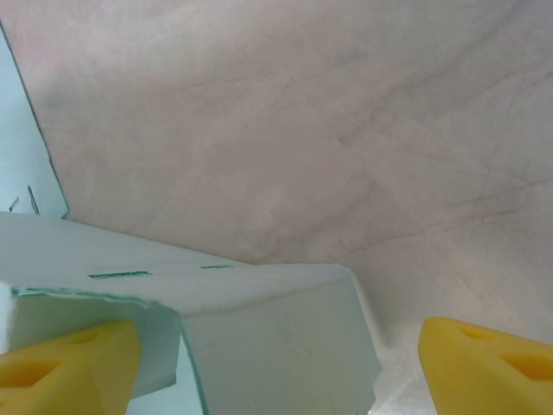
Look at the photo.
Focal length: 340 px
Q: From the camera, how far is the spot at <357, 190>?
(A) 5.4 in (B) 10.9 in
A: A
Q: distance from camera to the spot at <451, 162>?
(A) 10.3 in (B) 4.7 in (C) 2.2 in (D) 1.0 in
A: B
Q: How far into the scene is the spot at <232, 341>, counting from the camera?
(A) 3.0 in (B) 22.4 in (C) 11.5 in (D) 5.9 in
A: A
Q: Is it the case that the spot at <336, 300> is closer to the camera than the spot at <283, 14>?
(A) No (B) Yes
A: B
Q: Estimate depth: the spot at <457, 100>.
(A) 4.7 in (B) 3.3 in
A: A
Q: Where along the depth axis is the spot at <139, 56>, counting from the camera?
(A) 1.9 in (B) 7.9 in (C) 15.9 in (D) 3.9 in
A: B
